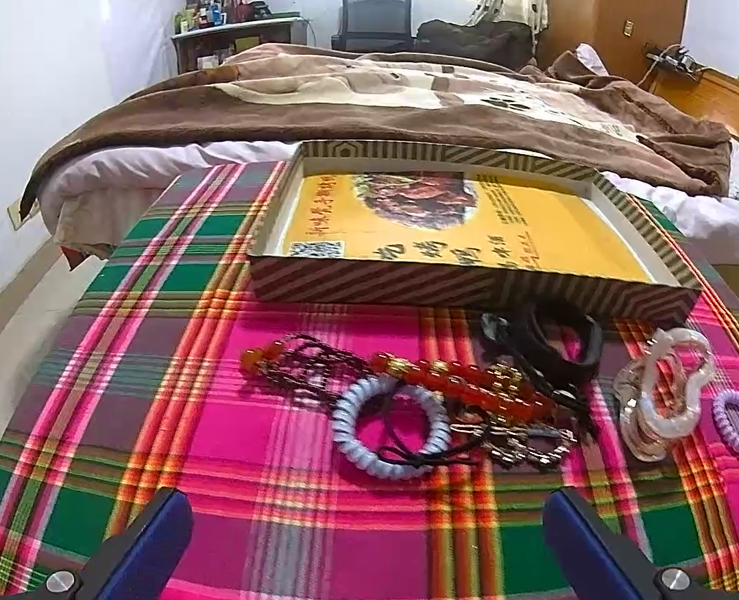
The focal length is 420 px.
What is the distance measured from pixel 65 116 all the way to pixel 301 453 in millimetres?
1768

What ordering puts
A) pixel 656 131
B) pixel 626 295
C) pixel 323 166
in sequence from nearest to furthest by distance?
pixel 626 295
pixel 323 166
pixel 656 131

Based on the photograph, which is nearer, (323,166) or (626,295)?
(626,295)

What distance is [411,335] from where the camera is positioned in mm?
242

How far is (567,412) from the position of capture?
0.614ft

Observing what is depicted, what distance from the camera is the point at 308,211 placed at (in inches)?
13.99

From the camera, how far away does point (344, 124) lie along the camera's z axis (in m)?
0.70

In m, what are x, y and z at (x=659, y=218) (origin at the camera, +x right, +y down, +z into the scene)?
(0.352, -0.116, 0.423)

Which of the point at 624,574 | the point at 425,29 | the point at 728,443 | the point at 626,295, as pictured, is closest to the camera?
the point at 624,574

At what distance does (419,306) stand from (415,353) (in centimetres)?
4.2

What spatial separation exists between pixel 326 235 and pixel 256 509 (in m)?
0.22

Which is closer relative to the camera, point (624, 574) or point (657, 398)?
point (624, 574)

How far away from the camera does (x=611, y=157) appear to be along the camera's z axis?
79.3 centimetres

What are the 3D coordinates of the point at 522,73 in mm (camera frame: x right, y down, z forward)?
(743, -1156, 1785)

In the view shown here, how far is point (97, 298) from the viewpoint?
0.27 metres

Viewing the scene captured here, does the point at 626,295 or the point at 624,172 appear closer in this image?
the point at 626,295

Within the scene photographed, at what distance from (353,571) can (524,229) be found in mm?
301

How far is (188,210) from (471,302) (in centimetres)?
27.4

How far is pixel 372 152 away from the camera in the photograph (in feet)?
1.39

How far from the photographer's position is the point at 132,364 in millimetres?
219

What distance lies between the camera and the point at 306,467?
0.17m

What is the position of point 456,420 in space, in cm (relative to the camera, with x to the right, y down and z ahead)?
(4.1, 5.6, 18.9)

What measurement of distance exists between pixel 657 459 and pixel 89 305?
1.237 feet
